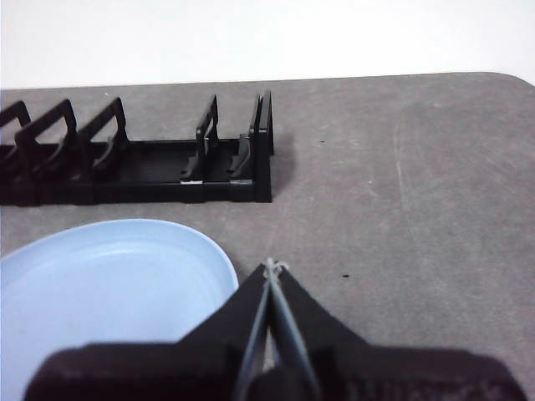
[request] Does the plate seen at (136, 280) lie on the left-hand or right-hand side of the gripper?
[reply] Left.
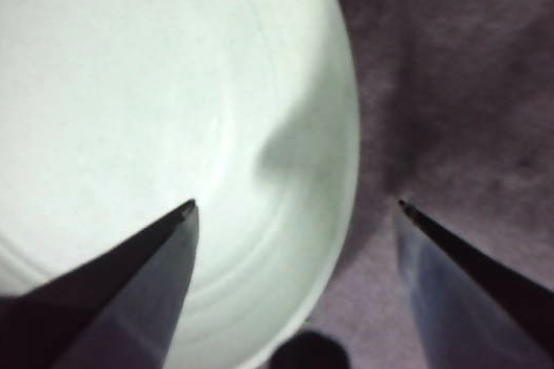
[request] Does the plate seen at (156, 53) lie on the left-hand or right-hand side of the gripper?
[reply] Left.
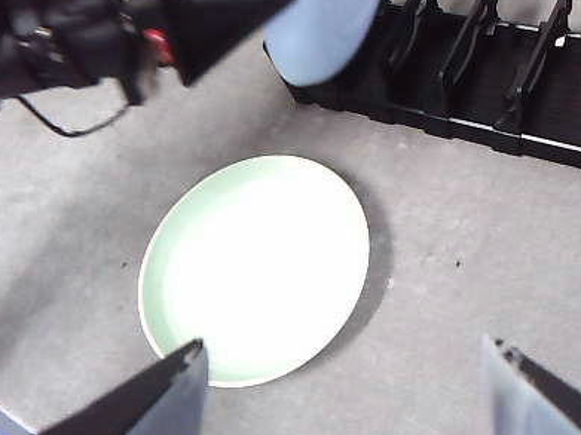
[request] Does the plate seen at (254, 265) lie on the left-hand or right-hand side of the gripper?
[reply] Left.
